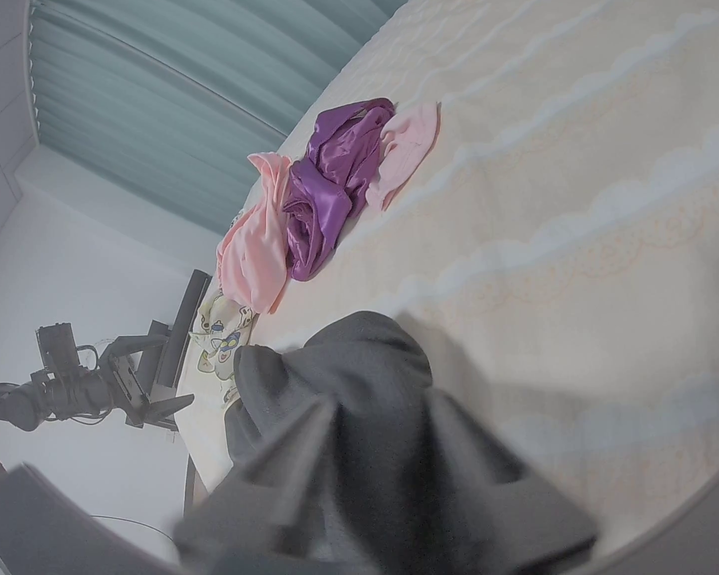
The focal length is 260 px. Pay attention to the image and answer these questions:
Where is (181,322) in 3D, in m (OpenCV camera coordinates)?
(-1.721, 0.367, 2.227)

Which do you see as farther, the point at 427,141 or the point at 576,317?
the point at 427,141

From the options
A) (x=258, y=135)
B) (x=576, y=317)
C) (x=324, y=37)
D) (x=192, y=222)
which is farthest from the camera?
(x=192, y=222)

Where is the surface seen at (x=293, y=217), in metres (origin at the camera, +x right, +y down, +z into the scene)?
(-0.077, -0.080, 0.290)

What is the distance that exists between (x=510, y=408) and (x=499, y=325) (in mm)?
34

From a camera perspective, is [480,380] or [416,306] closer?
[480,380]

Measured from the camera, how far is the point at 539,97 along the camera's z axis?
0.109 meters

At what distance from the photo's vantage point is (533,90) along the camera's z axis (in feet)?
0.371

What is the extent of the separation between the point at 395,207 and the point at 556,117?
125 millimetres

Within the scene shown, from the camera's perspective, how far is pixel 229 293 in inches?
14.44

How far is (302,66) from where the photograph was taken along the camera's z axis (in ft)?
3.660

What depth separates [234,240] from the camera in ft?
1.128

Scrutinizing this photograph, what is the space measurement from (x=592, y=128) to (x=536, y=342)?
0.349 feet

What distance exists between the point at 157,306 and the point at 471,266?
2.998 m

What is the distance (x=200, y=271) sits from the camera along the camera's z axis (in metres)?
2.479

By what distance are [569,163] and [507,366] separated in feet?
0.319

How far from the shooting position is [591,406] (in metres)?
0.063

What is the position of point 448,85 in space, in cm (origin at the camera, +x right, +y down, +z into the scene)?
(8.1, -18.4, 18.6)

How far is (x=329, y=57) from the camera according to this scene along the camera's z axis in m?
1.065

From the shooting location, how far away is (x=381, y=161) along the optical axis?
222mm

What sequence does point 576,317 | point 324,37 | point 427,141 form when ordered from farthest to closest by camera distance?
point 324,37, point 427,141, point 576,317

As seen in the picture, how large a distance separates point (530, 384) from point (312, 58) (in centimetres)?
164.2
